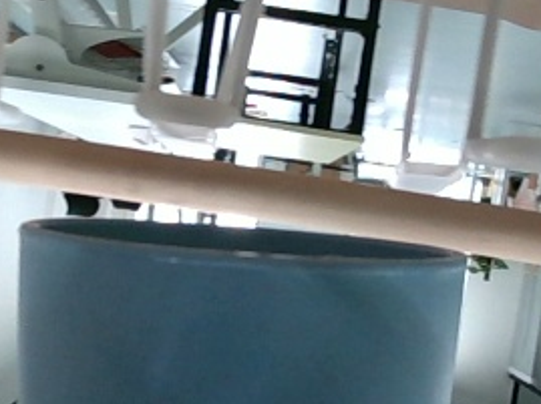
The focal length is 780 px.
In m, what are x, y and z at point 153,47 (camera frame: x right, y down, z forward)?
(-0.043, -0.057, 0.294)

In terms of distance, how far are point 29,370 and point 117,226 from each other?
0.036 m

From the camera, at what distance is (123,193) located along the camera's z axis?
0.199m

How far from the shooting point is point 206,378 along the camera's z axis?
0.358 ft

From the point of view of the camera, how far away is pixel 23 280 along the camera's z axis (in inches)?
5.11

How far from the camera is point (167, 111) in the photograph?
258mm

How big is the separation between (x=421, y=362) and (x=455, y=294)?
0.045 feet

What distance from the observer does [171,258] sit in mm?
109

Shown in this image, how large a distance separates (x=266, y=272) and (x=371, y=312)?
0.017 meters

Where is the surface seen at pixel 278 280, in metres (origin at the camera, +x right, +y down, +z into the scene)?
(0.001, 0.011, 0.109)

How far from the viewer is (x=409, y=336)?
0.387ft

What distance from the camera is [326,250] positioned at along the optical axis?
0.163 metres

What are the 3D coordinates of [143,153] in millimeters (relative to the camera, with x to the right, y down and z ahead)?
(-32, -12, 200)

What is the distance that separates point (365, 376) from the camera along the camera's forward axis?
114 mm

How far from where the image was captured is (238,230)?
0.157m
